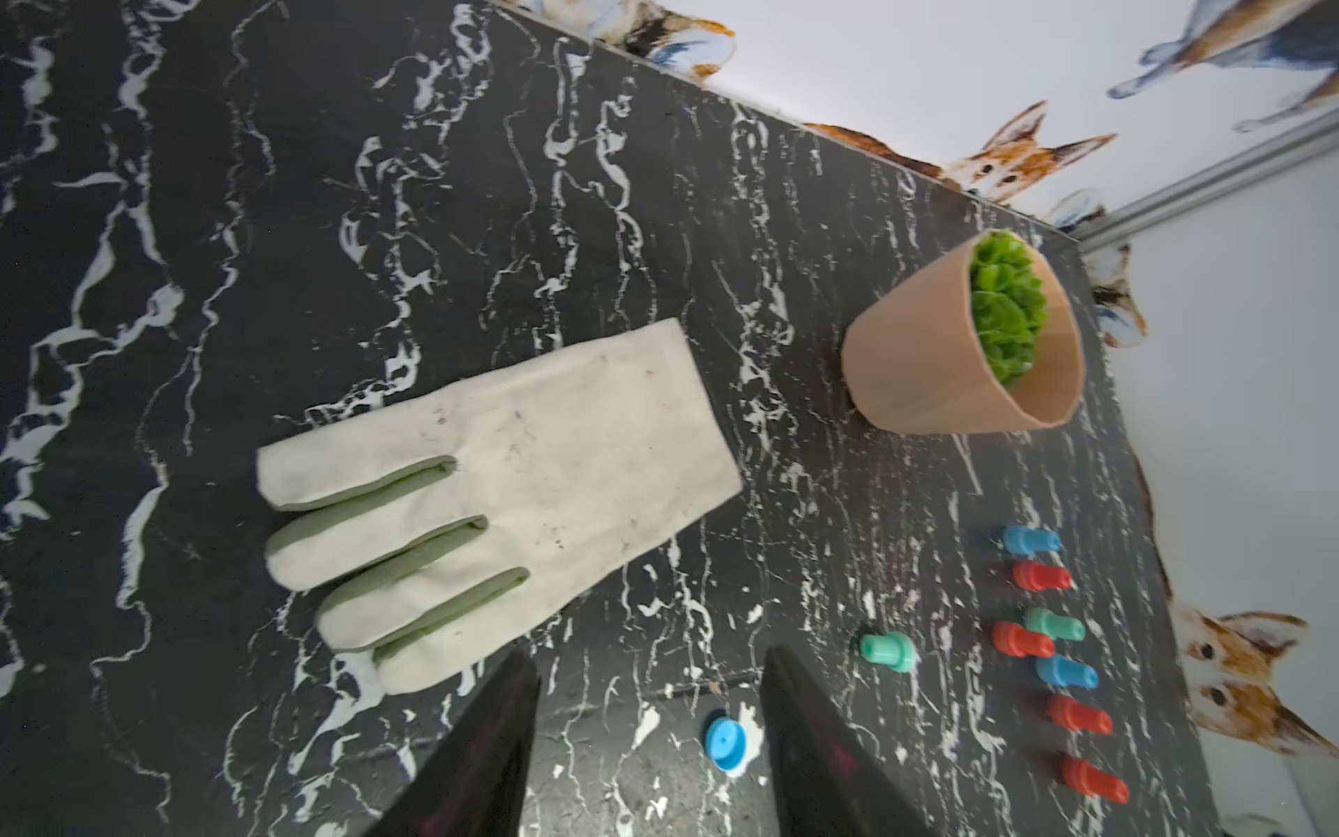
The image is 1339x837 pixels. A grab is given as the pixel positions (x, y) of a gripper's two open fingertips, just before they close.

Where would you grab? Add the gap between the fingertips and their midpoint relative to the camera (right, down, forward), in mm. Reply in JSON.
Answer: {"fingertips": [[874, 617], [882, 685]], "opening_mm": 46, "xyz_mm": [172, 175, 361]}

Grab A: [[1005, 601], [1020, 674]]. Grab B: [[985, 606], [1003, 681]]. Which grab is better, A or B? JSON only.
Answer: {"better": "A", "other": "misses"}

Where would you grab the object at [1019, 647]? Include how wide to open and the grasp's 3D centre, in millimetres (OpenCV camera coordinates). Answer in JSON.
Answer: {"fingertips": [[1001, 669], [1021, 619]], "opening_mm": 54, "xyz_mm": [325, 200, 425]}

